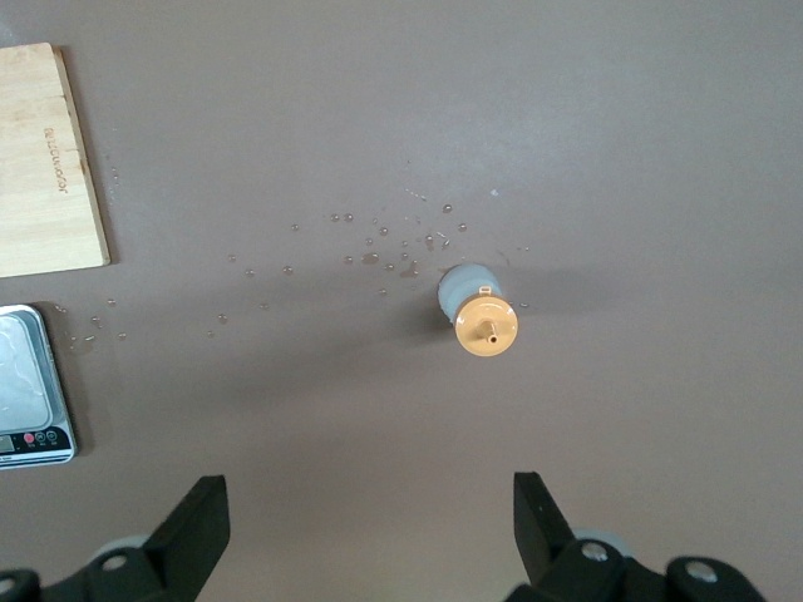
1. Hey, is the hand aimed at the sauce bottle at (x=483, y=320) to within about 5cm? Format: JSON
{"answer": false}
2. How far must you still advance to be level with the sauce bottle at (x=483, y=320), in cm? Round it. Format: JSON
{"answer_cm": 25}
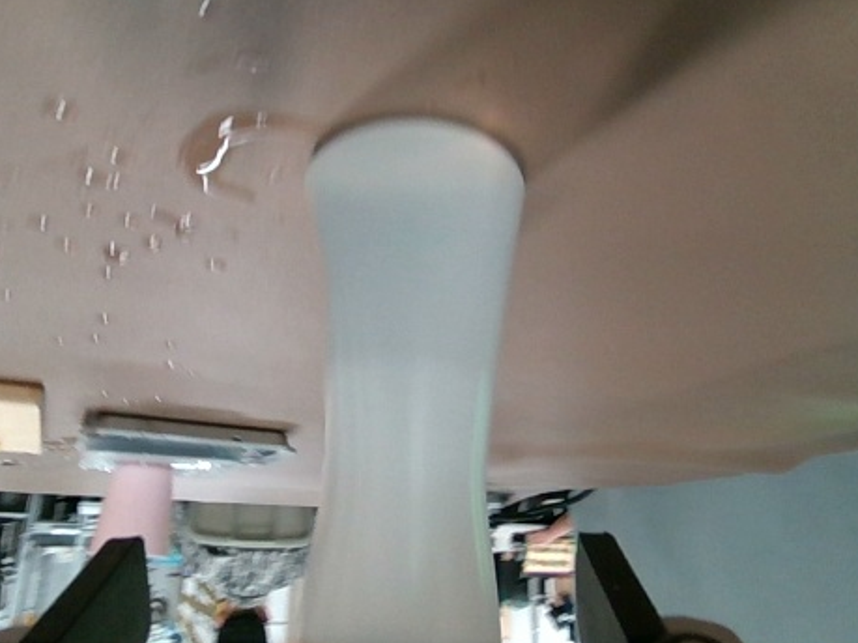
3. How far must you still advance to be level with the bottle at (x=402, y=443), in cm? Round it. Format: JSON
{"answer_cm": 2}
